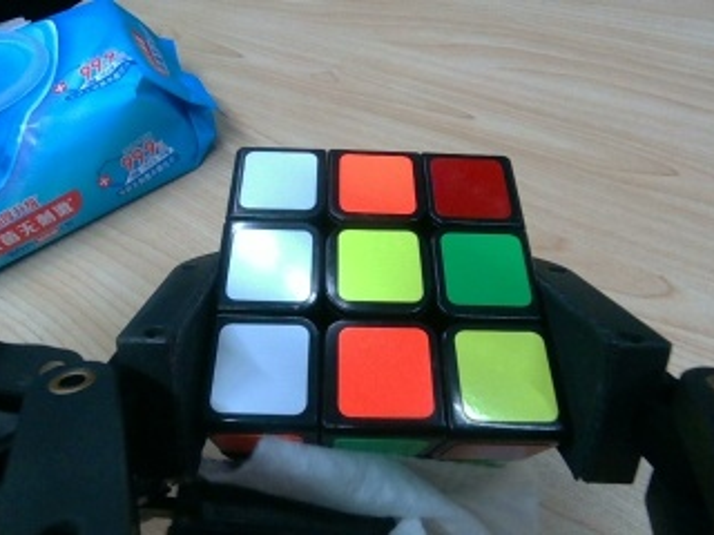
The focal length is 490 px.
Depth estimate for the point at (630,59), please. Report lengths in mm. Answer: Depth: 282mm.
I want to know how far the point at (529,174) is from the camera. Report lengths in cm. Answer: I'd estimate 23.9cm.
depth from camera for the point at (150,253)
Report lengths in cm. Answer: Maybe 24.0cm.
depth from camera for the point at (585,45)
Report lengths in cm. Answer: About 29.5cm.
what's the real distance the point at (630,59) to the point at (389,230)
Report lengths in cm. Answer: Approximately 26.5cm.
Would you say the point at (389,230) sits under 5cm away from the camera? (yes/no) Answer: no
